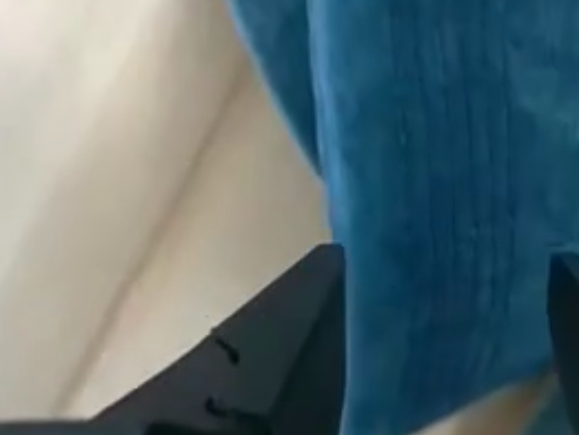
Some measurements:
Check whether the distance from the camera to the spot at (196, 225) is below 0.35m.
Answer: Yes.
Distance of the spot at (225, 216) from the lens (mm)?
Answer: Roughly 220mm.
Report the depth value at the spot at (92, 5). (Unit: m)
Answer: Roughly 0.208m.
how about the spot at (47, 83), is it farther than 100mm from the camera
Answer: Yes.
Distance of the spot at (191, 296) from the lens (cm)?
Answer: Roughly 22.2cm.
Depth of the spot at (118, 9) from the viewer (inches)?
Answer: Roughly 8.2in.
